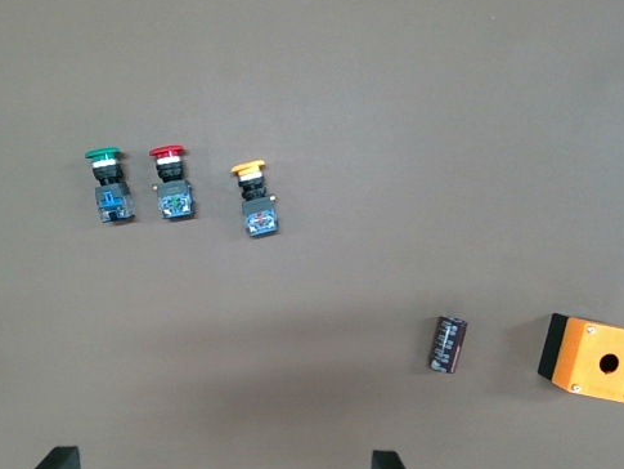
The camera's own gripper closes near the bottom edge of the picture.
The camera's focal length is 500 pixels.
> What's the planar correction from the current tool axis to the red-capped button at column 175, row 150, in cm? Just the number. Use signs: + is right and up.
-8.2, 15.9
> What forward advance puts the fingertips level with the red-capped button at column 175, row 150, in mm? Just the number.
406
